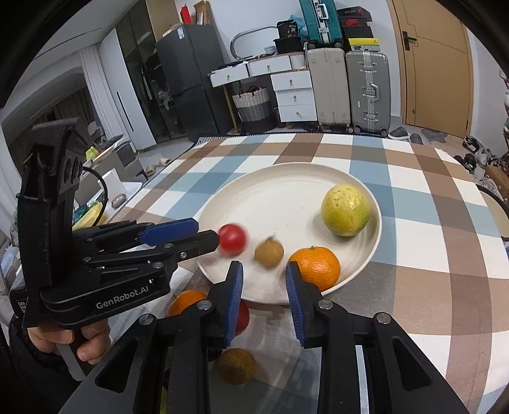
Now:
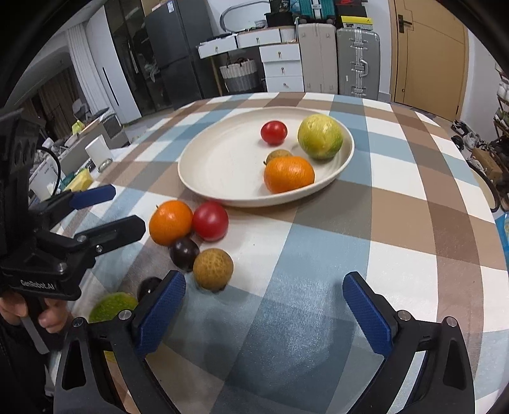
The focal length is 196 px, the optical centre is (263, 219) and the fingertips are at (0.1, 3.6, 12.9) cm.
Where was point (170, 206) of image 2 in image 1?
[190, 297]
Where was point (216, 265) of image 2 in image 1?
[240, 370]
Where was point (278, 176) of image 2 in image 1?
[302, 276]
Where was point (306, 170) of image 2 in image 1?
[332, 269]
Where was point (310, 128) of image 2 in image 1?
[336, 207]
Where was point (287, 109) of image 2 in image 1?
[305, 165]
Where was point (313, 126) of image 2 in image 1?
[340, 205]
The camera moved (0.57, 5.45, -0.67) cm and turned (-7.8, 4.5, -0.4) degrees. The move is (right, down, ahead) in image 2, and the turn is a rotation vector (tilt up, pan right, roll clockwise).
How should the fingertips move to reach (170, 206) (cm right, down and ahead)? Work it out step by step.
Same point in image 1: (190, 297)
Lens distortion: too large to triangulate
Depth ~ 14.0 cm
Right of the camera ~ -7.2 cm
Down from the camera ~ -1.0 cm
From the fingertips = (right, down, depth) - fingertips = (-7.2, -1.0, 14.0) - (0.1, 3.6, 12.9) = (-7.3, -4.6, 1.1) cm
Between the fingers? no
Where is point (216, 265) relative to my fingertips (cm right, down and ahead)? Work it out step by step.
Same point in image 1: (240, 370)
Lens distortion: too large to triangulate
Depth ~ 11.7 cm
Right of the camera ~ -2.9 cm
Down from the camera ~ 2.9 cm
From the fingertips = (right, down, depth) - fingertips = (-2.9, 2.9, 11.7) - (0.1, 3.6, 12.9) = (-3.0, -0.7, -1.2) cm
Between the fingers? maybe
